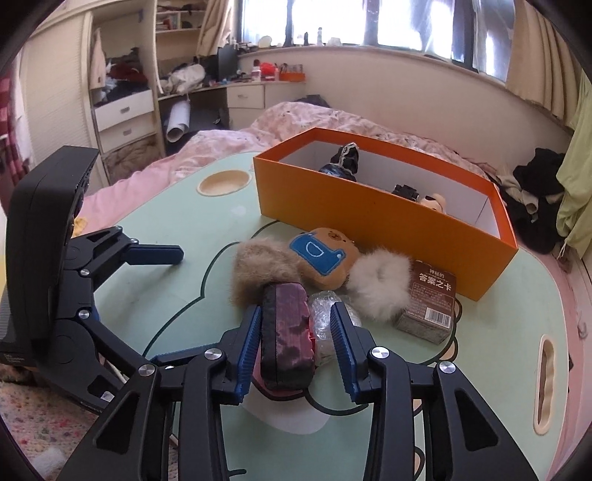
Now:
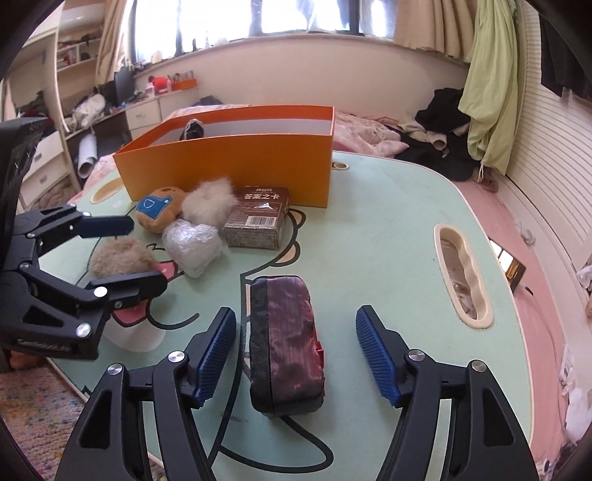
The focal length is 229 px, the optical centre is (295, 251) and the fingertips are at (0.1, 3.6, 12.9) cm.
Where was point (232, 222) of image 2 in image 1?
[412, 311]
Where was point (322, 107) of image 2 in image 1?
[483, 181]
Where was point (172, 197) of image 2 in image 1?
[346, 253]
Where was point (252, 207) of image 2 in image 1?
[429, 295]
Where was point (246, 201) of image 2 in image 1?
[422, 283]
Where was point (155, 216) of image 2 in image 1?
[324, 272]
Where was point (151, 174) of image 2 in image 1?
[303, 201]
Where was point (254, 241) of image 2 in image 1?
[423, 333]
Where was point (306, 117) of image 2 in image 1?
[467, 185]
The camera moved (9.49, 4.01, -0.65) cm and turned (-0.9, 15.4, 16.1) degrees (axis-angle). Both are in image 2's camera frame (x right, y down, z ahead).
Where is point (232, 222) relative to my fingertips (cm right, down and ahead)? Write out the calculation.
In image 1: (412, 311)
Lens distortion: too large to triangulate
Depth ≈ 15.6 cm
Right of the camera = (x - centre x) * depth / focal length = (232 - 295) * 15.6 / 229 = -4.3 cm
Down from the camera = (y - centre y) * depth / focal length = (222 - 251) * 15.6 / 229 = -2.0 cm
From the fingertips = (right, down, depth) - fingertips = (-4.3, -2.0, 15.6) - (0.1, 3.6, 12.9) = (-4.4, -5.6, 2.7) cm
Is that point where the fingertips would close? no
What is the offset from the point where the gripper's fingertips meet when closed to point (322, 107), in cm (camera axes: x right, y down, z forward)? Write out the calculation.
In image 1: (483, 181)
Lens distortion: too large to triangulate
Depth ≈ 23.2 cm
Right of the camera ≈ 3.1 cm
Down from the camera ≈ -17.2 cm
From the fingertips = (right, down, depth) - fingertips = (3.1, -17.2, 23.2) - (0.1, 3.6, 12.9) = (3.0, -20.8, 10.3) cm
Is that point where the fingertips would close? no
